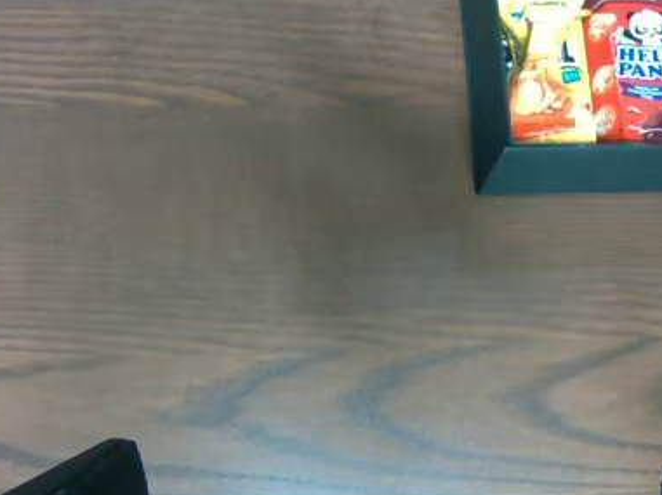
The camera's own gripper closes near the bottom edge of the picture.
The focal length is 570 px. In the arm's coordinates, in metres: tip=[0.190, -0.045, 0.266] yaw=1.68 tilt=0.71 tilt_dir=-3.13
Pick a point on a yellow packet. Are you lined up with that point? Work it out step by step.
Yellow packet: pixel (542, 11)
Spot straight below the gripper: (360, 429)
Gap right in the image ~ 0.114 m
Gap up in the image ~ 0.270 m
Image right, in the arm's axes = (cos(yaw), sin(yaw)) = (cos(1.68), sin(1.68)) = (-0.109, 0.994)
Image up, in the arm's axes = (-sin(yaw), cos(yaw)) = (-0.994, -0.109)
Move = gap right * image right + gap up * image up = 0.114 * (-0.109, 0.994) + 0.270 * (-0.994, -0.109) = (-0.281, 0.084) m
Goal = tip + move = (0.190, -0.045) + (-0.281, 0.084) = (-0.091, 0.039) m
Length of the move = sqrt((-0.281)**2 + 0.084**2) = 0.293 m
Lined up (within 0.02 m)? 0.293 >= 0.02, so no
